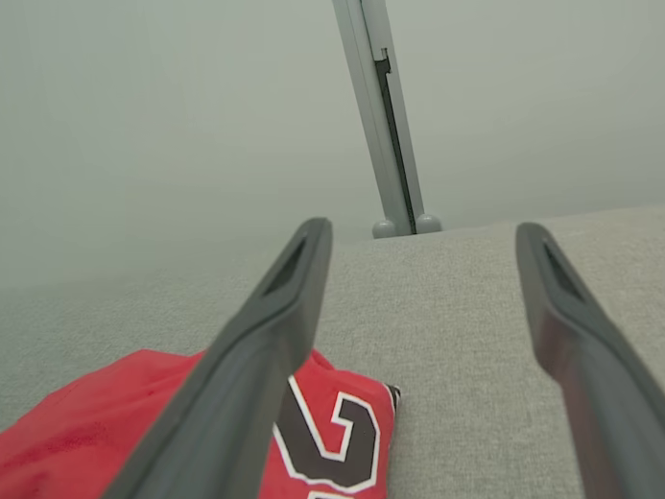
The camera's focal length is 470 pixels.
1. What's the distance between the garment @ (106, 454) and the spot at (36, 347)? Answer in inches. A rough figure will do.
10in
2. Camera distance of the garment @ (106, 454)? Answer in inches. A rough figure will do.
9in
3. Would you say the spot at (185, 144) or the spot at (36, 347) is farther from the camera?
the spot at (185, 144)
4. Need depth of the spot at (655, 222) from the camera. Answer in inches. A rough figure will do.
14in
